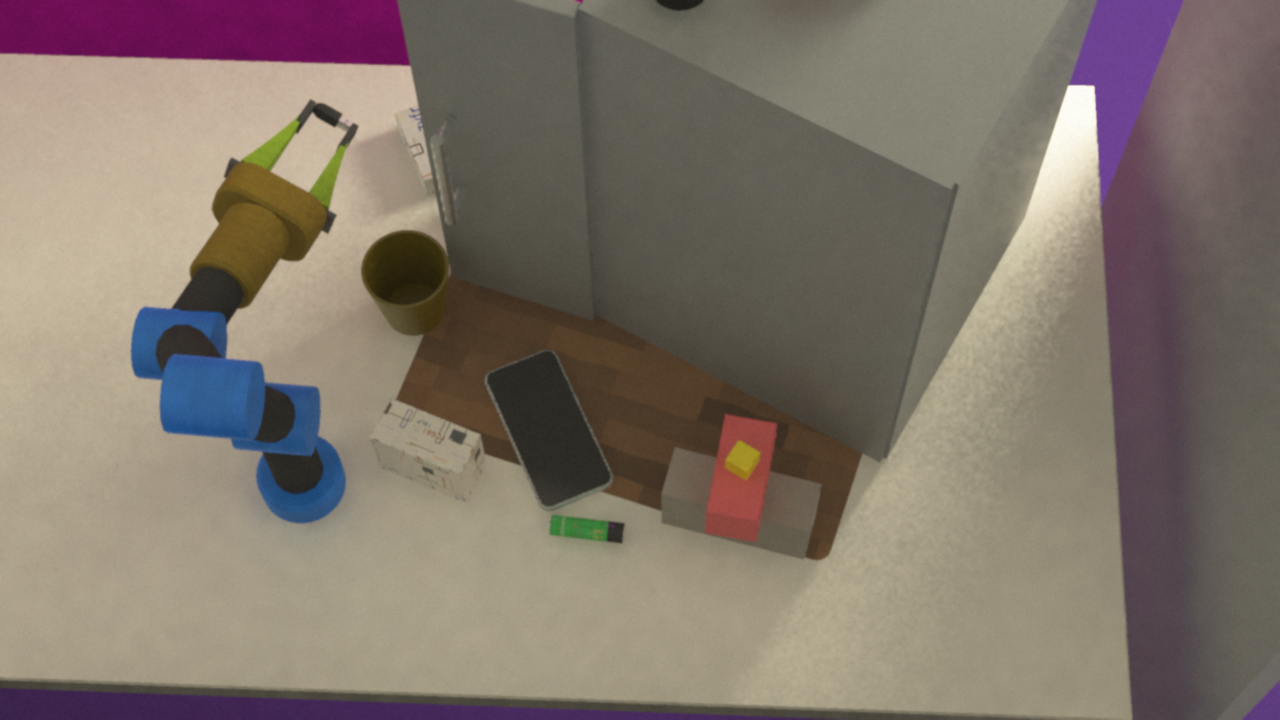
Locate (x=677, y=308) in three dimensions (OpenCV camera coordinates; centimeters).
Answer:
(3.3, -4.5, 182.5)

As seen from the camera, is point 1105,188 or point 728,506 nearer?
point 728,506

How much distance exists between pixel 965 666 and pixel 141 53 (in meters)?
1.383

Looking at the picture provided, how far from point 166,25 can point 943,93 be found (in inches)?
54.02

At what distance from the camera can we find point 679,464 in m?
1.794

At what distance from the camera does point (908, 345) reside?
1.647 meters

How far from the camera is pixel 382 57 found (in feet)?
8.515

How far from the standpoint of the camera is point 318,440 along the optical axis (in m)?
1.845

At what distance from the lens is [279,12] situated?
2514 millimetres

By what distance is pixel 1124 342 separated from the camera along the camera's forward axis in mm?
2129

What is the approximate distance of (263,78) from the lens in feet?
6.713

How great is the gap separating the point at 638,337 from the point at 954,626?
39.1cm

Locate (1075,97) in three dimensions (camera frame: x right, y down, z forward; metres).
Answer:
(0.425, -0.256, 2.030)

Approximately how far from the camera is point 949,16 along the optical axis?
1479mm

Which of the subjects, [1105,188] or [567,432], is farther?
[1105,188]

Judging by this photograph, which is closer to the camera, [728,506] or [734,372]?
[728,506]

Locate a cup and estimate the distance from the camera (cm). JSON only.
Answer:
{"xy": [407, 280], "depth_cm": 193.9}

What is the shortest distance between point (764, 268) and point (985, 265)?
0.900 feet
